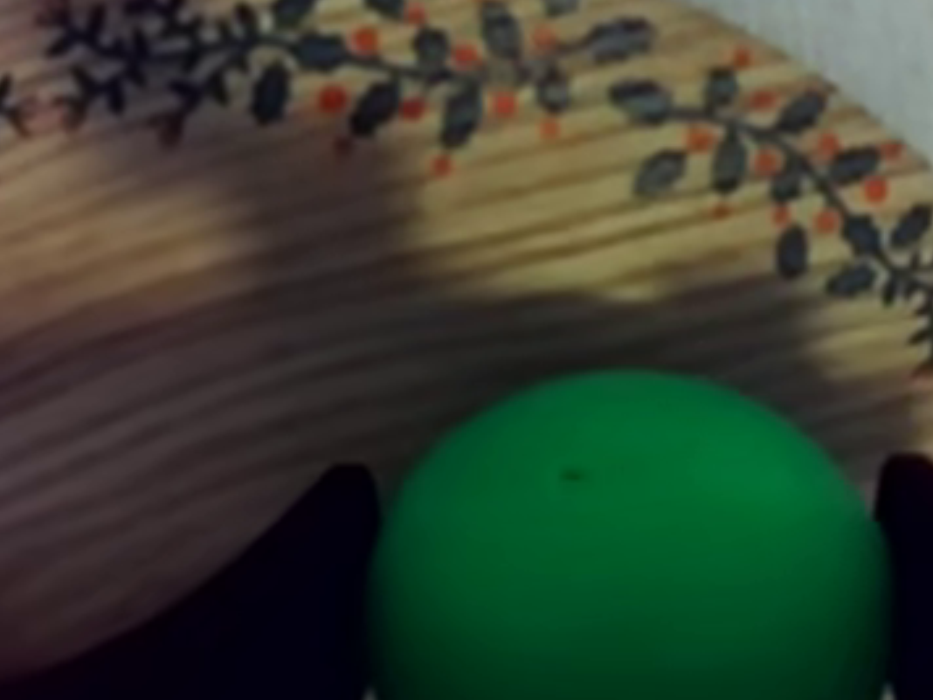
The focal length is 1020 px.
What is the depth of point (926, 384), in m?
0.16
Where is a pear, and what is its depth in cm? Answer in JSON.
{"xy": [625, 572], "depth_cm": 11.1}
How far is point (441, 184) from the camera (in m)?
0.14
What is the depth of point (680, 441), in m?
0.12
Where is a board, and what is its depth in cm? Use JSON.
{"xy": [127, 334], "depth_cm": 13.5}
